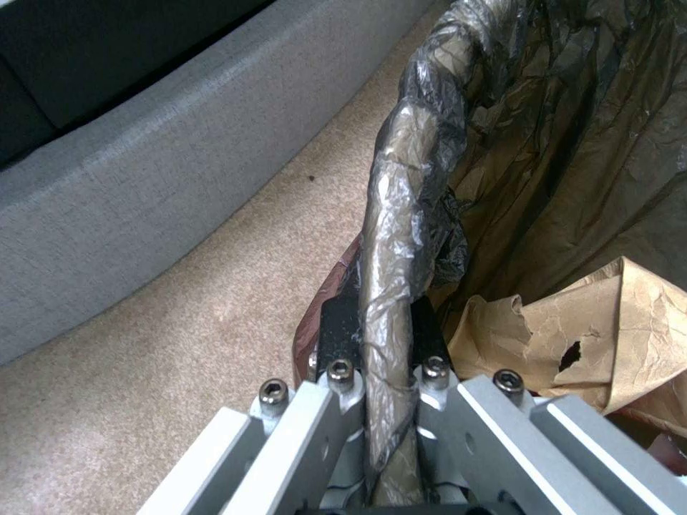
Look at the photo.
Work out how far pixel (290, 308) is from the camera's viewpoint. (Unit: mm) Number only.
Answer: 437
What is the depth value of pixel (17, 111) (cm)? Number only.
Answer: 31.1
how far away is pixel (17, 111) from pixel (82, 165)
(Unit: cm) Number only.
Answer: 5.5
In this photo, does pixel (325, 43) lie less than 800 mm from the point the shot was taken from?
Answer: Yes
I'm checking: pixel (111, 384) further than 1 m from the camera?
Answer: No
